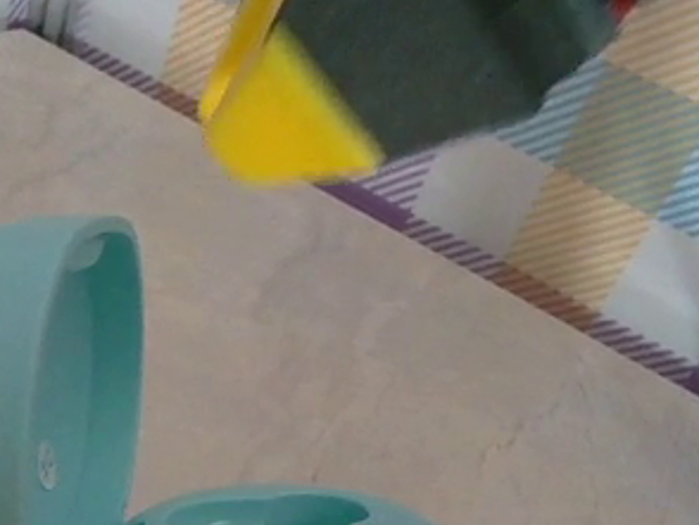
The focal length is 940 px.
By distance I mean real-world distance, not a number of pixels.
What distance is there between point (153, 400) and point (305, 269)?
195 mm

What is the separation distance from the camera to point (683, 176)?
28.42 inches

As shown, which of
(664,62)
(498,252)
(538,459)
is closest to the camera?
(538,459)

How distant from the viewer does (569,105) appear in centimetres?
73.8

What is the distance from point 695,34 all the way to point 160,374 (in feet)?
1.493

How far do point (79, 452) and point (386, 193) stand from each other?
2.367ft

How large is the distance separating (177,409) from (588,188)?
0.419 meters

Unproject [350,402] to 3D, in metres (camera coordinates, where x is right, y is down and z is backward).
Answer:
(0.000, 0.078, -0.518)

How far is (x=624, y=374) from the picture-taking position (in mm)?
667

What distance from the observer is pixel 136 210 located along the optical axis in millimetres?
620

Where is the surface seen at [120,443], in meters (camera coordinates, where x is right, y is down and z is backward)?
(-0.028, 0.022, -0.110)

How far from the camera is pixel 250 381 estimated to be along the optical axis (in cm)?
50.3

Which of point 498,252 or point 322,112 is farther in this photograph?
point 498,252

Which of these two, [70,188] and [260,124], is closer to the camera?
[260,124]

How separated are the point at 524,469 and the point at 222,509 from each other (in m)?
0.439

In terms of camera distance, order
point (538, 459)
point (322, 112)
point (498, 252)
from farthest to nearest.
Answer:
point (498, 252) → point (538, 459) → point (322, 112)

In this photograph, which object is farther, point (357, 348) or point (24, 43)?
point (24, 43)

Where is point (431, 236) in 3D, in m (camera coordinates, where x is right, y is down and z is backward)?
(0.069, -0.021, -0.814)

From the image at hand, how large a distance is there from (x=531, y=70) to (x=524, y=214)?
592 mm

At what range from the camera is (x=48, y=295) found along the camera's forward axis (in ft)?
0.230

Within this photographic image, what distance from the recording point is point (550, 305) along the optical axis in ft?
2.588

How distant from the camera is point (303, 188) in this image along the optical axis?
73.9 cm

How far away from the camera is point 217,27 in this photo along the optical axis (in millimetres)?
835
